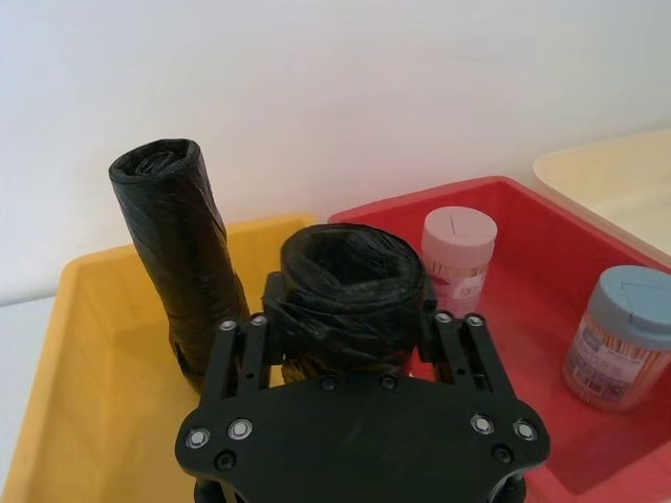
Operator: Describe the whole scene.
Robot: A black gripper holds a roll of black plastic bags in front of a yellow bin and a red bin. Another black roll stands in the yellow bin, while the red bin holds containers of toothpicks with pink and blue-grey lids. A cream-coloured bin is partly visible on the right, and a plain white wall is behind.
Operator: Looking at this photo, what's the depth of the slimmer black roll at column 173, row 236 (m)? Digits only.
Robot: 0.189
Operator: The garbage bag at column 351, row 267 — depth (m)? Digits only.
Robot: 0.147
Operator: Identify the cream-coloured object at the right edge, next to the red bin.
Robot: It is a cream-coloured plastic bin or tray.
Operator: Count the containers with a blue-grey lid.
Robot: There is one container with a blue-grey lid.
Operator: Depth to point column 346, row 28, please. (in m) Digits only.
Robot: 0.319
Operator: For this image, is the yellow bin at column 63, row 420 less than 0.092 meters away from the camera?
Robot: No.
